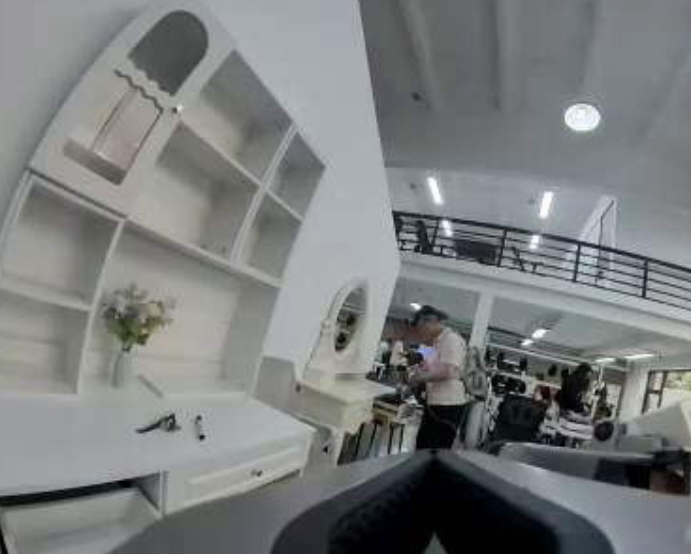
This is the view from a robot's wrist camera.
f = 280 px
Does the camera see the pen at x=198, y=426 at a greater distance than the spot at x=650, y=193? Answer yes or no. no
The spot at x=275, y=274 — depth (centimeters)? 133.7 cm
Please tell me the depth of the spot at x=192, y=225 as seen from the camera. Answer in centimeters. 116.7 cm
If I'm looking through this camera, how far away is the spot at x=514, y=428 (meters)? 2.216 m
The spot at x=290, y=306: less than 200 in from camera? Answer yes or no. yes
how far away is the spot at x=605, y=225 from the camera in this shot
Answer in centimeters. 385.2 cm
